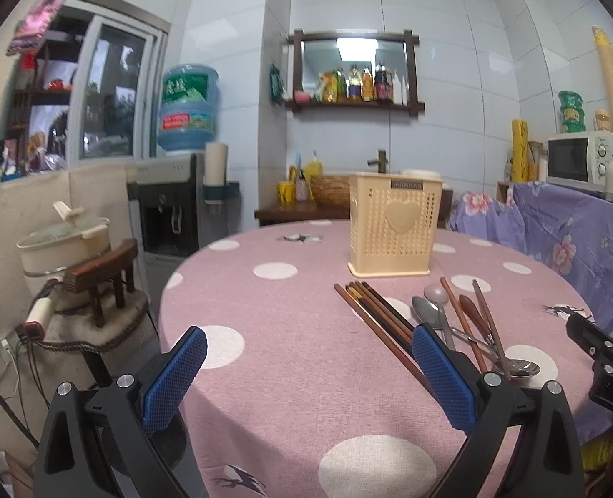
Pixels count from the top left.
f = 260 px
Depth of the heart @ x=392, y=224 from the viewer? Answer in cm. Roughly 35.6 centimetres
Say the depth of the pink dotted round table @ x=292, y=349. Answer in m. Roughly 0.221 metres
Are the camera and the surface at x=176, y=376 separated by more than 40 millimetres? Yes
